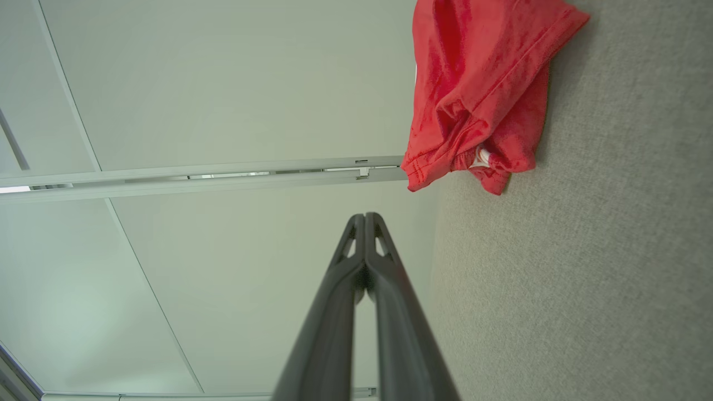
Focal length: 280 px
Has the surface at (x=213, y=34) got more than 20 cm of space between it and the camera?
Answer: yep
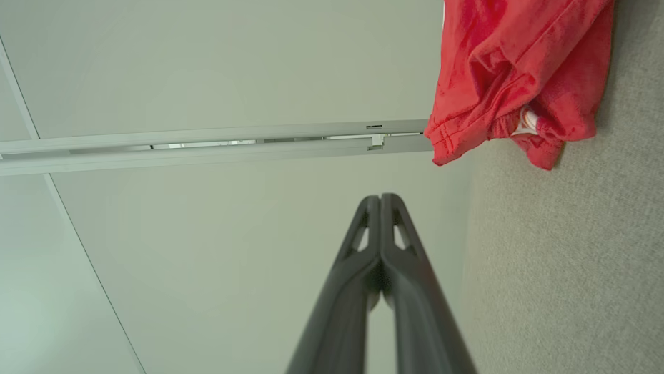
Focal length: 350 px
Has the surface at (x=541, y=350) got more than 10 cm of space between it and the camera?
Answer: yep
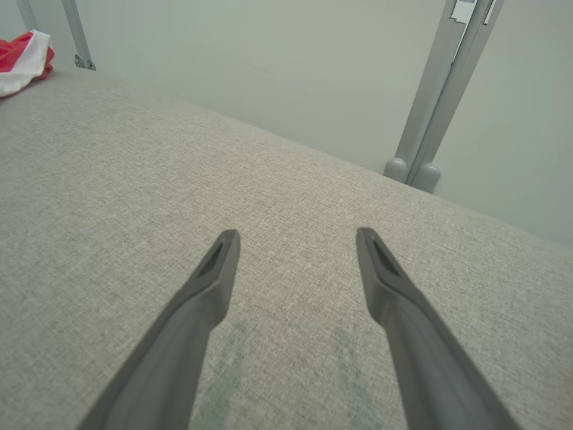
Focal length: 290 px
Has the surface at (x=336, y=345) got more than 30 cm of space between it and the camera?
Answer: nope
